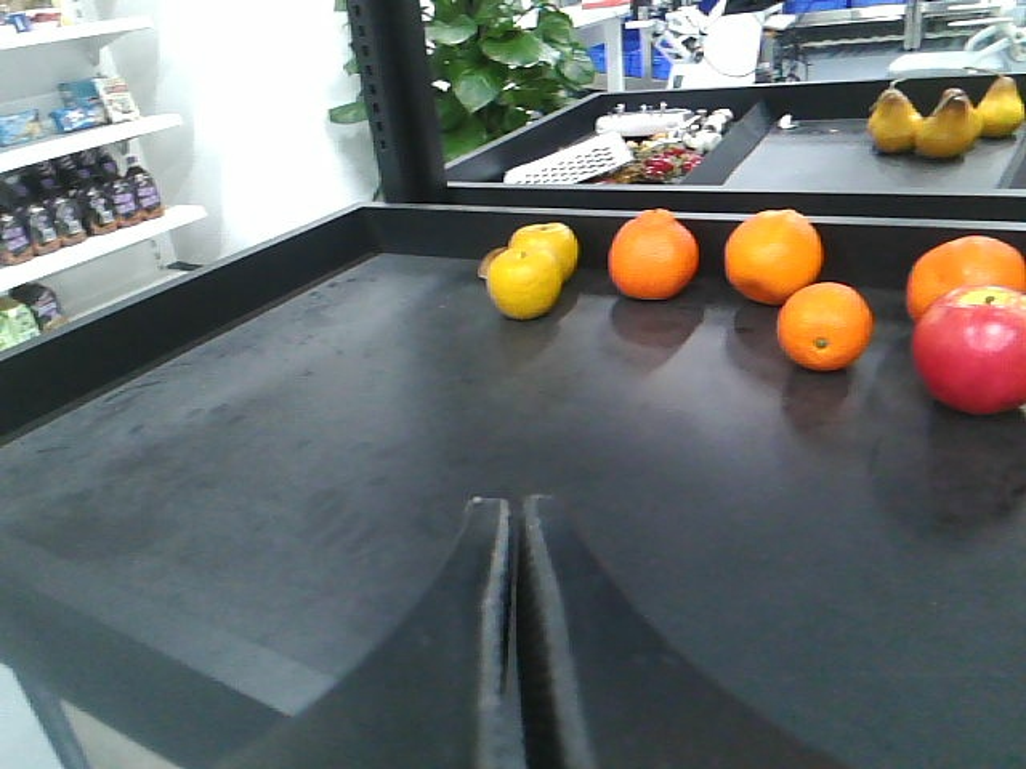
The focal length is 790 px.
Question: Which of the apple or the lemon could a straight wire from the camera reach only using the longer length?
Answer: the lemon

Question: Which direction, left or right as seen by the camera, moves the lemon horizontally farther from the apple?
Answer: left

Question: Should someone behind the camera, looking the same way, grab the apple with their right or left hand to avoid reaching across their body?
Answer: right

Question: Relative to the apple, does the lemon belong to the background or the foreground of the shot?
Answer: the background

